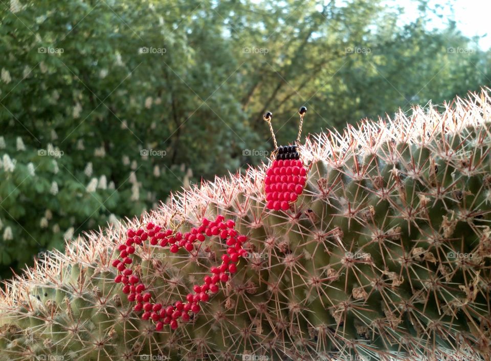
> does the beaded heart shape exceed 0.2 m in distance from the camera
yes
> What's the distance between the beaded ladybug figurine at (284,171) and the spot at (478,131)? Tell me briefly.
Just about 0.071 m.
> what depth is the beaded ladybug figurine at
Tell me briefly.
Around 0.288 m.
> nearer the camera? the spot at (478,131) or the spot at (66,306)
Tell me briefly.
The spot at (478,131), by the look of it.
